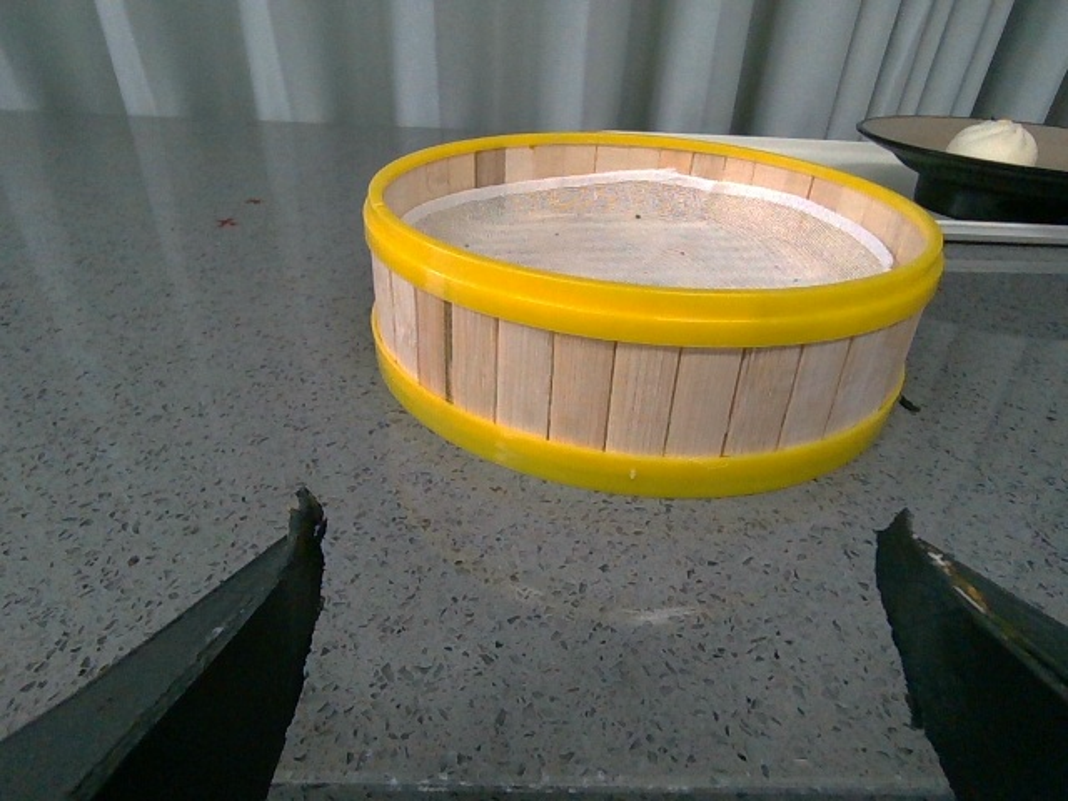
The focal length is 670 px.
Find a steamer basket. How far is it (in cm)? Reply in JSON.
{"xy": [573, 379], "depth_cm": 18.9}
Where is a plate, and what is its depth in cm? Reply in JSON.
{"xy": [962, 187], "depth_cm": 45.2}
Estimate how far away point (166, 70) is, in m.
0.673
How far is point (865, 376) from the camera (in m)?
0.203
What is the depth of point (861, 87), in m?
0.697
